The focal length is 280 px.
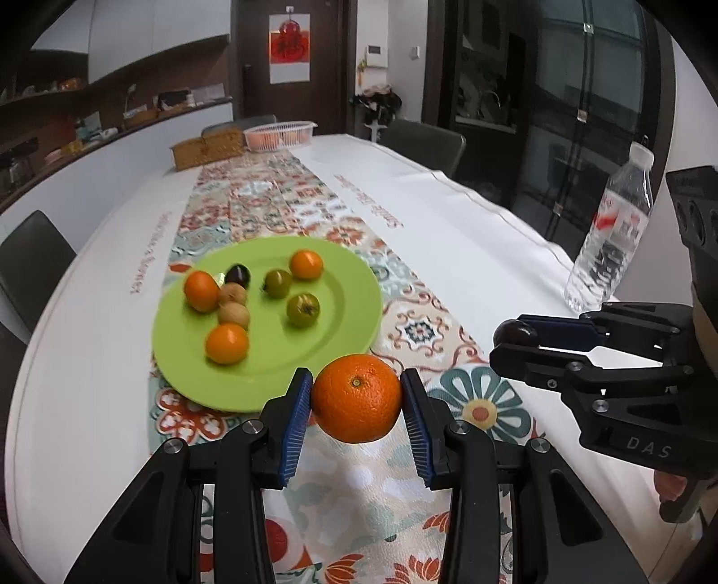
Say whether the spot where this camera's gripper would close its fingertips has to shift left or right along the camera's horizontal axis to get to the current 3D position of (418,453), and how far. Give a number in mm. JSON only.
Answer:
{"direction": "right", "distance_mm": 21}

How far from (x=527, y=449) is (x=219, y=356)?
19.9 cm

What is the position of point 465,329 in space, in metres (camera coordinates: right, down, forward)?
(0.102, 0.022, 0.244)

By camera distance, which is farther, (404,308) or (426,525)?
(404,308)

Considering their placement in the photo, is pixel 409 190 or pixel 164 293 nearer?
pixel 164 293

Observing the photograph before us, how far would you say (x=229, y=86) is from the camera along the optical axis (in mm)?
1330

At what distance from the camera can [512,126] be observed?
7.451 feet

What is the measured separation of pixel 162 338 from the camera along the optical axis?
200 millimetres

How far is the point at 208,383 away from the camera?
0.18 meters

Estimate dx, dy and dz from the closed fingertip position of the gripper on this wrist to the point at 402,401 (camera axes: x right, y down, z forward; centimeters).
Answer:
(2.0, 0.6, -2.1)

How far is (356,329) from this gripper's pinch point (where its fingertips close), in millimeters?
90

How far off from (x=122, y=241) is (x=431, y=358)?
1.831 feet

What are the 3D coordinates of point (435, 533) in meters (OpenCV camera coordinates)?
(0.048, 0.138, 0.120)

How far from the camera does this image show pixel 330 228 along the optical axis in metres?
0.37

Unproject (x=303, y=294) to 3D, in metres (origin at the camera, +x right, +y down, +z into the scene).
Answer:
(-0.044, -0.009, 0.229)

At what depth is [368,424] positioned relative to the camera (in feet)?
0.33

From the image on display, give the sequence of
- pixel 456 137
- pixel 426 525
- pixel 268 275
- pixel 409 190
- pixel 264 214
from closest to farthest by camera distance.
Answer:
pixel 426 525 → pixel 268 275 → pixel 264 214 → pixel 409 190 → pixel 456 137

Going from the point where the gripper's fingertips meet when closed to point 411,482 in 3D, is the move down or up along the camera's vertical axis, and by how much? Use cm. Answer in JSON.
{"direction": "down", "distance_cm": 7.8}

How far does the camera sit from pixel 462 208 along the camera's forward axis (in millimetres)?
455

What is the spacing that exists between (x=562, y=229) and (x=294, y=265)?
1344 millimetres

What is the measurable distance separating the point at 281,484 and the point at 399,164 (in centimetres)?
73.5

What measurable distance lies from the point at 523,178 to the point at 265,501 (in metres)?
1.57

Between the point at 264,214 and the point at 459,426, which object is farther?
the point at 264,214

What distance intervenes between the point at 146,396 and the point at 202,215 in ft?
1.16

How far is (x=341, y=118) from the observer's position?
1.99 m

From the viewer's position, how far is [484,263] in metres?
0.33

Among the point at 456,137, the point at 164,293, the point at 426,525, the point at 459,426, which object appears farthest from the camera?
the point at 456,137
